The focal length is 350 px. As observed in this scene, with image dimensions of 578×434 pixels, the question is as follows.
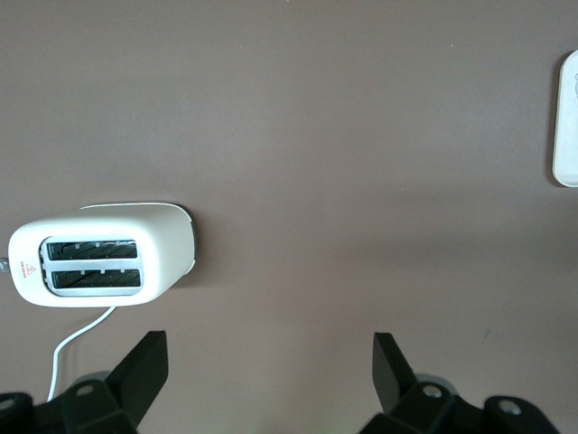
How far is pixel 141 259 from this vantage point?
1.602 ft

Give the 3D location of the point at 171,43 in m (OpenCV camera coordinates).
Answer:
(-0.203, -0.298, 0.586)

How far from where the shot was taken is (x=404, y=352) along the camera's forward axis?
665 millimetres

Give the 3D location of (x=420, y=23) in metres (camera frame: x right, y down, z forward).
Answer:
(0.210, -0.322, 0.566)

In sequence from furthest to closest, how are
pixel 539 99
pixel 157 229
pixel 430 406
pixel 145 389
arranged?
pixel 539 99
pixel 157 229
pixel 145 389
pixel 430 406

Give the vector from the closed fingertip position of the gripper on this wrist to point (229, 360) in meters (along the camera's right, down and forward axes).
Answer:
(-0.111, 0.210, 0.517)

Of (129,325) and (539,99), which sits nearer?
(539,99)

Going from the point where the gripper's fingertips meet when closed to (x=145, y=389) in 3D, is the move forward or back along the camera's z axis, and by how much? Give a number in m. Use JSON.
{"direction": "back", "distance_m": 0.034}

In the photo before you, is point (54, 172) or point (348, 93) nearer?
point (348, 93)

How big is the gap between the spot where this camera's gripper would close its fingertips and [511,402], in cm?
9.9

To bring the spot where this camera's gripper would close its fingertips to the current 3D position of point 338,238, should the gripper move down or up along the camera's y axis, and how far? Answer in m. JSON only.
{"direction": "up", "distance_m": 0.031}

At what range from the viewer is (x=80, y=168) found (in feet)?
2.060

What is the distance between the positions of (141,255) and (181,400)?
382 millimetres

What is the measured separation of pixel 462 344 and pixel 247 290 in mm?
419

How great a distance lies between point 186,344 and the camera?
68.0 cm

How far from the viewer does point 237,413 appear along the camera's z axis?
70.1 centimetres

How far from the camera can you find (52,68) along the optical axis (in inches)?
23.60

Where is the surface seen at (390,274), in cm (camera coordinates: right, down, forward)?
(18.1, 9.8, 63.9)

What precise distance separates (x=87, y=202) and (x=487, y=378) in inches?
32.47

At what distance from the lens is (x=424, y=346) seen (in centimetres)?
66.2

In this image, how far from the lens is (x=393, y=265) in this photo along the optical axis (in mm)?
637

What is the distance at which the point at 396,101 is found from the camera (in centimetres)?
58.8

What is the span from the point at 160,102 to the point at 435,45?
0.473 metres

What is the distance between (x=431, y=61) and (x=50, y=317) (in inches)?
33.26

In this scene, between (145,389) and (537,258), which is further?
(537,258)

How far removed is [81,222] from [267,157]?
0.997ft

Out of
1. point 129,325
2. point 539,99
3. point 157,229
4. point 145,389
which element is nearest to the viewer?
point 145,389
